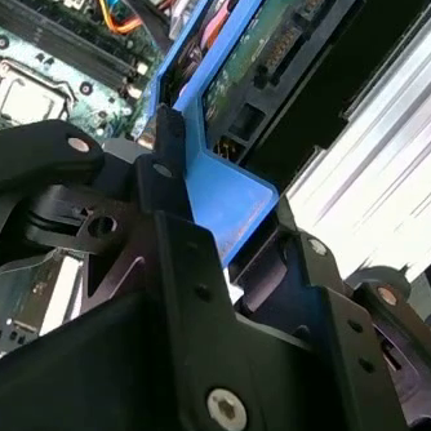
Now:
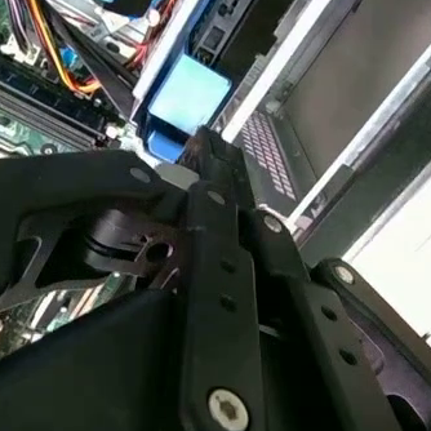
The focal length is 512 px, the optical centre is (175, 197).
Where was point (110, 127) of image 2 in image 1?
[141, 64]
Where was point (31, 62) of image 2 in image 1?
[78, 7]
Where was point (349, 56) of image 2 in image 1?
hidden
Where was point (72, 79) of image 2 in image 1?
[113, 20]
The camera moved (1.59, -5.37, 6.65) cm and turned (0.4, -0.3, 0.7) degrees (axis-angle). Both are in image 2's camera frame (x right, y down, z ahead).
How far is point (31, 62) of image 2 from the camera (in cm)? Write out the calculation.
Same point in image 1: (78, 7)
Lens distortion: small
Without the rotation = (78, 7) rotated by (-0.4, 0.3, -0.7) degrees = (79, 12)
Disparity in y = 12 - 62 = -50 px
Pixels from centre = 12 - 197 = -185 px
Depth = (focal length × move down - pixels from centre × move ahead) / disparity = (512 × (-5.37) - (-185) × 6.65) / (-50) = (-2749.44 - (-1230.25)) / (-50) = -1519.19 / (-50) = 30.4 cm
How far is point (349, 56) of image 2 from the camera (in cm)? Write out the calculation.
Same point in image 1: hidden, so can't triangulate
Depth ≈ 28.5 cm
